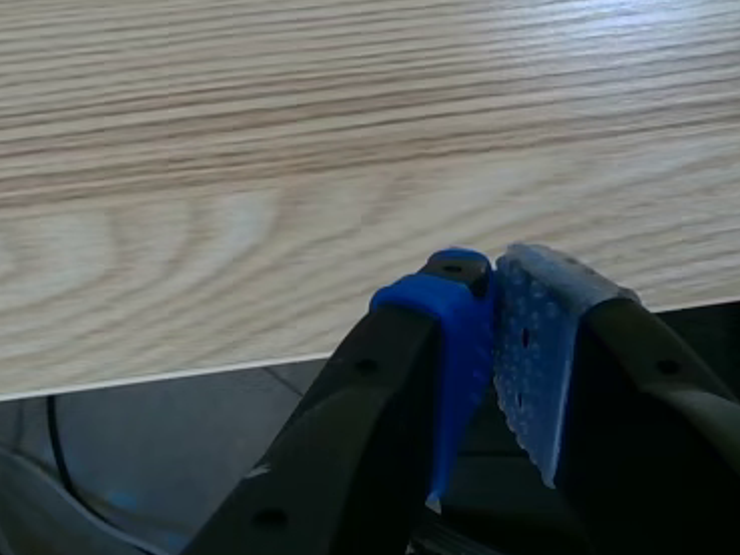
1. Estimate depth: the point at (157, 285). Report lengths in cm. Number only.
16
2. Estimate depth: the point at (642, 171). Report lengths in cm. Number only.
16
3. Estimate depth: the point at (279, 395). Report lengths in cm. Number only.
88
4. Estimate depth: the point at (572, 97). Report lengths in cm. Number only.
16
